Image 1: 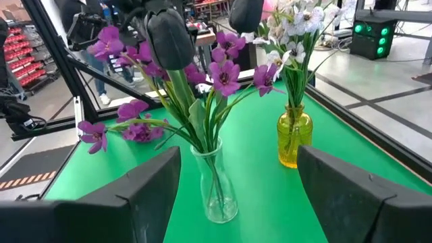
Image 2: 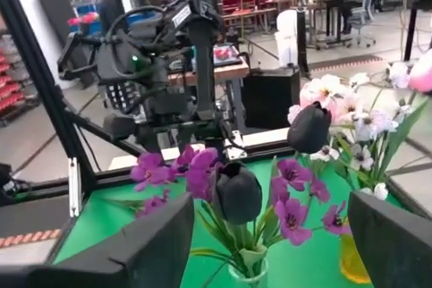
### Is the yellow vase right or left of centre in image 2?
Right.

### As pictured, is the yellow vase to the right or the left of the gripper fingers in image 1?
Right.

